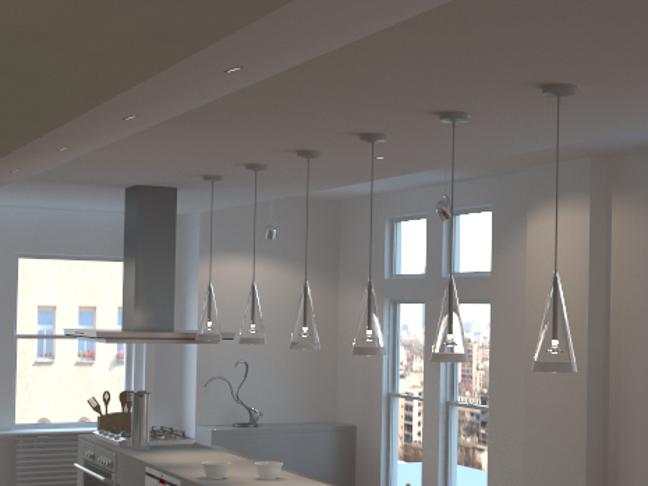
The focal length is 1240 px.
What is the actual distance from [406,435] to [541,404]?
7.46ft

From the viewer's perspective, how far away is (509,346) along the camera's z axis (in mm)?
8514

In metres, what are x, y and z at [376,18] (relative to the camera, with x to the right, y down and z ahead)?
(0.13, -0.55, 3.05)

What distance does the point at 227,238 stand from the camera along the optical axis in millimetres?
10703

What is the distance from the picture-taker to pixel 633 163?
24.1 feet

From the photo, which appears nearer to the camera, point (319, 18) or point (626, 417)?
point (319, 18)

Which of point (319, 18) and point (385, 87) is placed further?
point (385, 87)

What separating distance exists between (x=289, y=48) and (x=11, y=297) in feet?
25.4

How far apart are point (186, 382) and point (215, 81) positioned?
288 inches

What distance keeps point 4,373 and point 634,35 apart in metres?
8.00

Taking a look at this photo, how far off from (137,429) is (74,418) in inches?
123

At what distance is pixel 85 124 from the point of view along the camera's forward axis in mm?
4037

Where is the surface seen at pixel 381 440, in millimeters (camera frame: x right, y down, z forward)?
(476, 1647, 10232)

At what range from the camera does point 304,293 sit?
6.18 meters

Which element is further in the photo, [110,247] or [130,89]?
[110,247]

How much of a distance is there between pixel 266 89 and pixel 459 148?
1.67 m

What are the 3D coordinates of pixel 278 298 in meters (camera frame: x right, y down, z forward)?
(-0.40, 0.49, 10.87)

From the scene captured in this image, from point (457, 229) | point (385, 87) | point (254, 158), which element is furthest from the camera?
point (457, 229)

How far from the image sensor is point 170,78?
312 cm

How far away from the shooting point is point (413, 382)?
10.0 meters

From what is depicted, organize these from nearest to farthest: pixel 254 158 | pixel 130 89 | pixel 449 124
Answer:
1. pixel 130 89
2. pixel 449 124
3. pixel 254 158

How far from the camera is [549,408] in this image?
7819 millimetres

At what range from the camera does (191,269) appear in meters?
10.8
